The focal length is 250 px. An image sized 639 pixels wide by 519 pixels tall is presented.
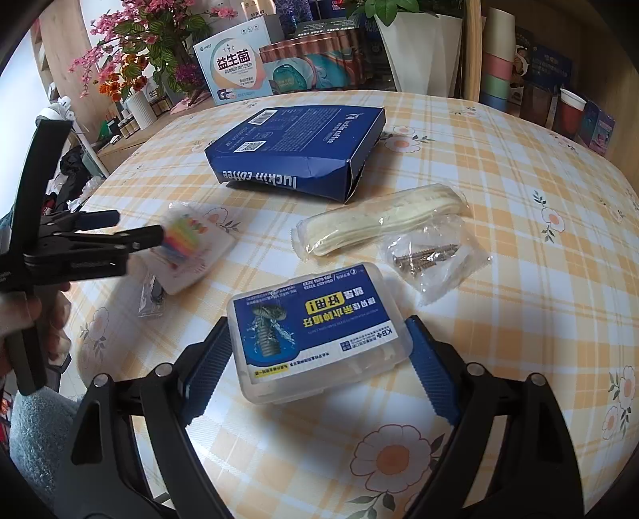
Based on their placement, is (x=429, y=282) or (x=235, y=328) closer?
(x=235, y=328)

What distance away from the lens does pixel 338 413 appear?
0.346ft

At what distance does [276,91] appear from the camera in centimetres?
47.4

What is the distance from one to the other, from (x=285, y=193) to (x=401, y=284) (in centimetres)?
12.9

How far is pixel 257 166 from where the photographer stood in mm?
184

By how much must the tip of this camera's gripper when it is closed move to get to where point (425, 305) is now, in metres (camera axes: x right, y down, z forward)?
(0.060, -0.008, 0.003)

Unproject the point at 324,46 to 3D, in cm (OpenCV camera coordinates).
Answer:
(0.8, -39.6, 33.9)

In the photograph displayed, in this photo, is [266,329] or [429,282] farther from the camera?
[429,282]

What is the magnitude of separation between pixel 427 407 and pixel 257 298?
0.332ft

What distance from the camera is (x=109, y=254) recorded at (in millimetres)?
112

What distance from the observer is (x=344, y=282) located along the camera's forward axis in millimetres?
114

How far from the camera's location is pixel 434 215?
0.510 feet

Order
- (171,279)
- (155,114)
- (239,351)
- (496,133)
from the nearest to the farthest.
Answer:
1. (239,351)
2. (171,279)
3. (496,133)
4. (155,114)

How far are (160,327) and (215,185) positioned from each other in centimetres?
16.6

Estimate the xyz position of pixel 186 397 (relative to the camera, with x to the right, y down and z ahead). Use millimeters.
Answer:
(-44, 47, 62)

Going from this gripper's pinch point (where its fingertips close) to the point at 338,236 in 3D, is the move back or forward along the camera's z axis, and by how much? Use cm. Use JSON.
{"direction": "forward", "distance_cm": 3.0}

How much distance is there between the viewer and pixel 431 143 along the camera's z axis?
0.770 feet

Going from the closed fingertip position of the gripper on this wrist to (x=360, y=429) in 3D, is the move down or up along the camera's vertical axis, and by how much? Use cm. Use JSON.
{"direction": "down", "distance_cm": 5.0}

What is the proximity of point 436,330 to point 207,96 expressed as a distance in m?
1.094

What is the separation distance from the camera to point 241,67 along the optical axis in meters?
0.497

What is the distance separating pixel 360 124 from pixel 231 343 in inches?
7.58

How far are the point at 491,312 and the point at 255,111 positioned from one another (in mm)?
467

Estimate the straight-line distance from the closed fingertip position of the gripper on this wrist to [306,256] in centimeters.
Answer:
5.3

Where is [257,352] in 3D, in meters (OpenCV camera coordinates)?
(-0.026, 0.040, 0.095)

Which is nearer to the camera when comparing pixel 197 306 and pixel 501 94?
pixel 197 306

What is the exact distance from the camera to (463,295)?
13.0 cm

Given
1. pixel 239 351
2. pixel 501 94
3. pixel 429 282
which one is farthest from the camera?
pixel 501 94
